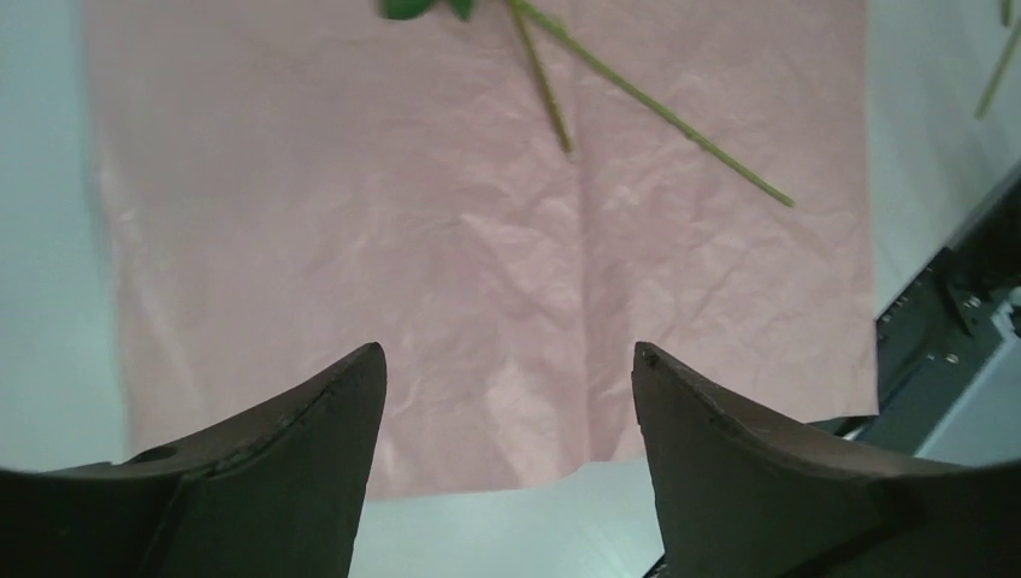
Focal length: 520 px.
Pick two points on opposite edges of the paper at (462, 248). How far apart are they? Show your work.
Real span: about 53.2 cm
Edges: (113, 248), (869, 248)
Apparent span = 869 - 113 = 756 px
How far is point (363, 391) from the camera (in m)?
0.123
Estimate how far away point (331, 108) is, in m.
0.290
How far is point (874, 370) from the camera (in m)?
0.438
